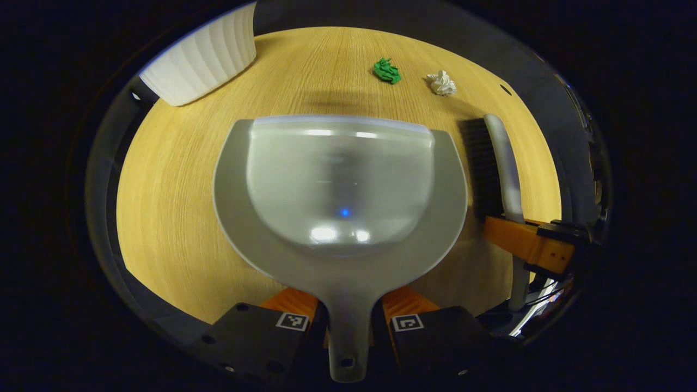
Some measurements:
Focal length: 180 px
> Say the depth of point column 395, row 87. Measure in cm. Round it.
16 cm
> Where in the image do you see a white paper wad, and how far from the camera (in cm)?
column 440, row 83, 15 cm
> distance camera the dustpan at column 340, row 190
Measure in cm. Round it.
14 cm
> Where in the image can you see a green scrap?
column 387, row 71
